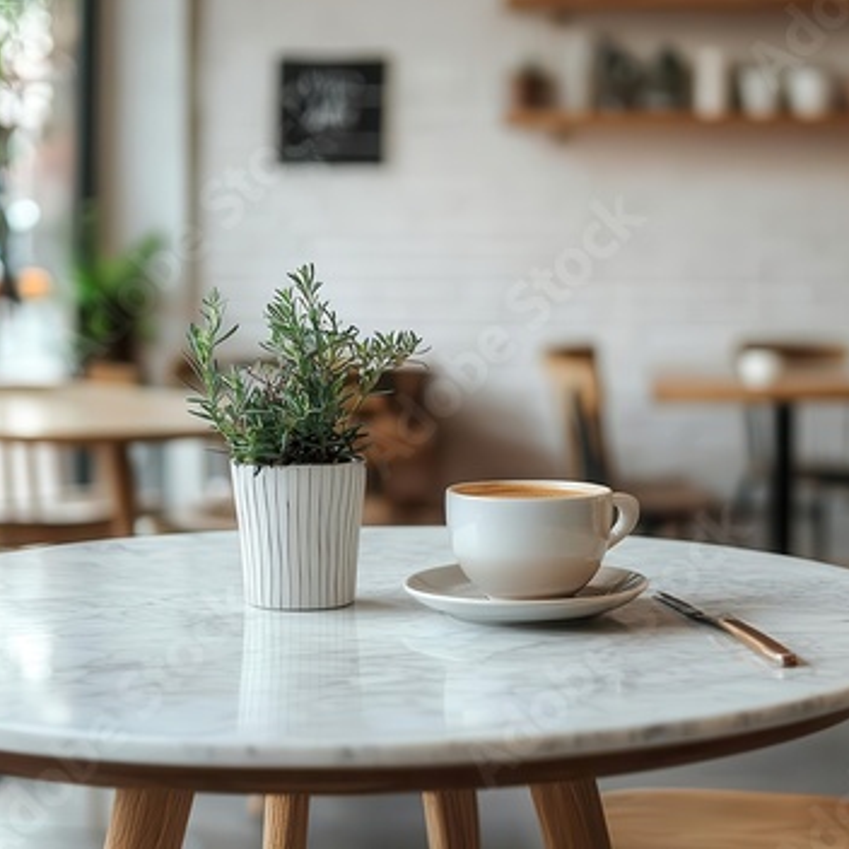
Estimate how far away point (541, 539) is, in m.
1.341
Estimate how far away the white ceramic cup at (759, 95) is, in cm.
568.4
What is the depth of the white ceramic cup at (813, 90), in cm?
566.8
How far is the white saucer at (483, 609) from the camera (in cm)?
134.6
